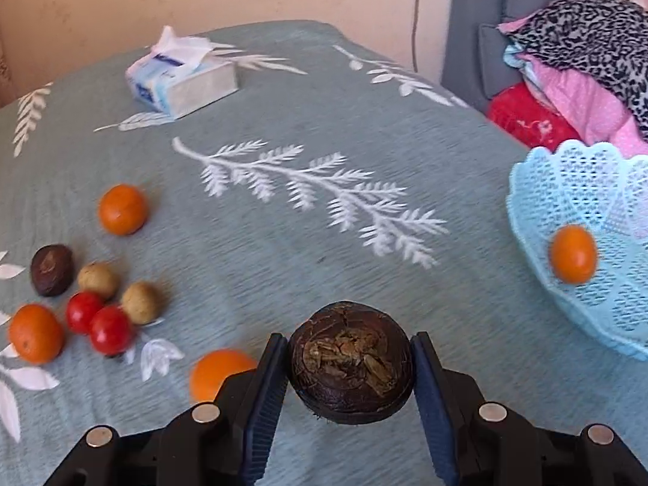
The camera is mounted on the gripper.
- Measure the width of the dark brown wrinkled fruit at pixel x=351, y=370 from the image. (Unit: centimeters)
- 3.6 cm
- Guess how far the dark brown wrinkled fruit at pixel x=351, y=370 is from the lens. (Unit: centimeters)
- 10.0 cm
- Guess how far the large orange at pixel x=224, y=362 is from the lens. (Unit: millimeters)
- 165 mm
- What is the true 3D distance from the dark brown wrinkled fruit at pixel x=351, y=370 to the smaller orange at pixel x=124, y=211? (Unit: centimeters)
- 22.3 cm
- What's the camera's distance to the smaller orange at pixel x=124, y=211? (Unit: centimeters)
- 23.6 cm
